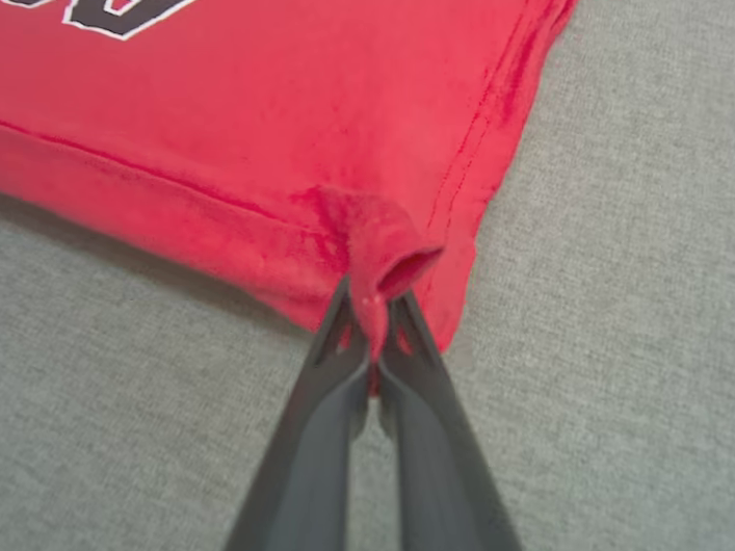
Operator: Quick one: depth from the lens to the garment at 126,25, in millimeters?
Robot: 196mm
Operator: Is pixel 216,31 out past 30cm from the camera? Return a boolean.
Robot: False
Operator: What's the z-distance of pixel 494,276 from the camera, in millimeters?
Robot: 159mm
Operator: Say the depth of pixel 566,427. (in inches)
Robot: 5.6in
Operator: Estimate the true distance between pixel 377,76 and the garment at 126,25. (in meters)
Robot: 0.106m
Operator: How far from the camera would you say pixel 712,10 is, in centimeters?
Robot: 21.8cm
